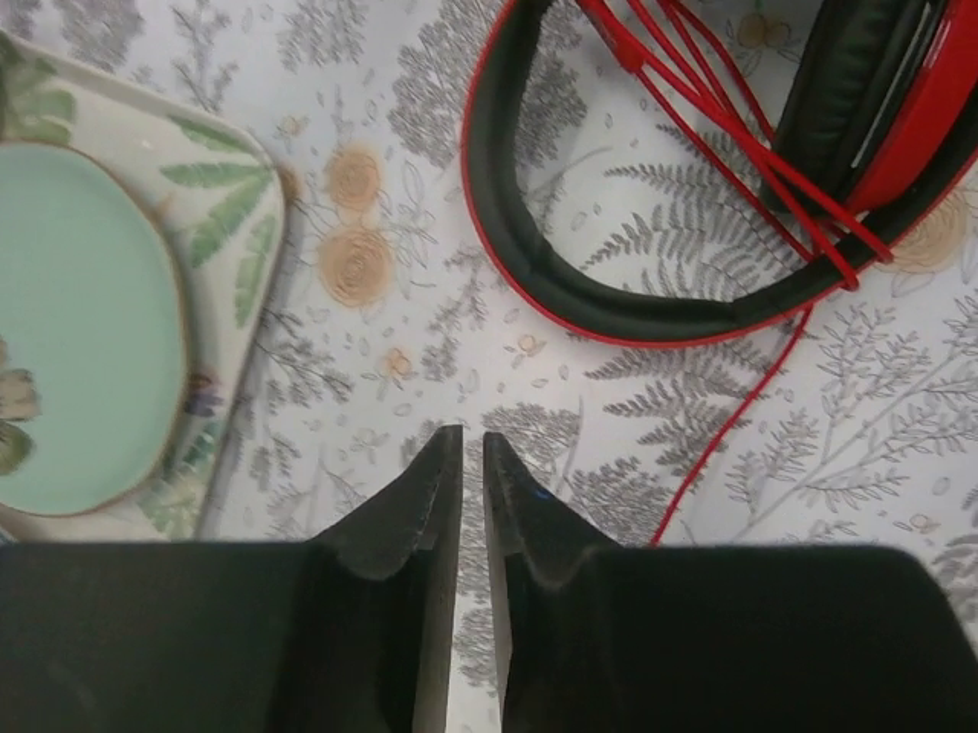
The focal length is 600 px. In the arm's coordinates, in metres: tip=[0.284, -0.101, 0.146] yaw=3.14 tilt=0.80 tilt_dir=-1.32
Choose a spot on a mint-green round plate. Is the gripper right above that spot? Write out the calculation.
Mint-green round plate: pixel (93, 335)
Spot straight below the gripper: (546, 381)
Offset right in the picture ≈ -0.241 m
Offset up in the picture ≈ 0.020 m
Picture right, in the arm's axes = (cos(yaw), sin(yaw)) = (cos(3.14), sin(3.14)) = (-1.000, 0.002)
Picture up, in the arm's axes = (-sin(yaw), cos(yaw)) = (-0.002, -1.000)
Move = offset right × picture right + offset up × picture up = -0.241 × (-1.000, 0.002) + 0.020 × (-0.002, -1.000) = (0.241, -0.020) m
New position = tip + move = (0.284, -0.101) + (0.241, -0.020) = (0.525, -0.121) m
Distance to move = √(0.241² + (-0.020)²) = 0.242 m
Lined up (within 0.02 m)? 0.242 ≥ 0.02, so no
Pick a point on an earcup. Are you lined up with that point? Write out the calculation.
Earcup: pixel (861, 41)
Spot straight below the gripper: (546, 381)
Offset right in the picture ≈ 0.095 m
Offset up in the picture ≈ 0.105 m
Picture right, in the arm's axes = (cos(yaw), sin(yaw)) = (cos(3.14), sin(3.14)) = (-1.000, 0.002)
Picture up, in the arm's axes = (-sin(yaw), cos(yaw)) = (-0.002, -1.000)
Move = offset right × picture right + offset up × picture up = 0.095 × (-1.000, 0.002) + 0.105 × (-0.002, -1.000) = (-0.095, -0.105) m
New position = tip + move = (0.284, -0.101) + (-0.095, -0.105) = (0.189, -0.206) m
Distance to move = √((-0.095)² + (-0.105)²) = 0.142 m
Lined up (within 0.02 m)? 0.142 ≥ 0.02, so no
